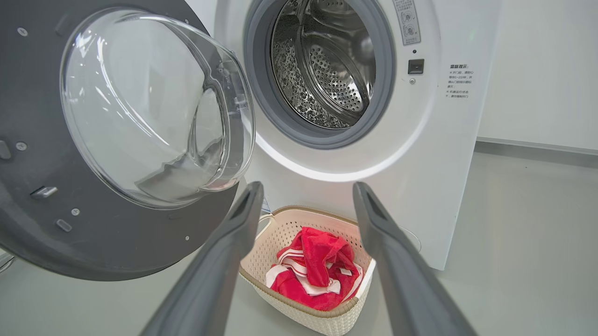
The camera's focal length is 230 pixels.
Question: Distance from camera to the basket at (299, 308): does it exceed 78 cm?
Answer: Nope.

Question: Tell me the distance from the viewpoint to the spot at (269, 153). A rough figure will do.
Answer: From where the picture was taken, the spot at (269, 153) is about 60 cm away.

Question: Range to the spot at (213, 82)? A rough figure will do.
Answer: In camera coordinates, the spot at (213, 82) has a depth of 32 cm.

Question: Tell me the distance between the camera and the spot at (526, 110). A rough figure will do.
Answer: The spot at (526, 110) is at a depth of 71 cm.

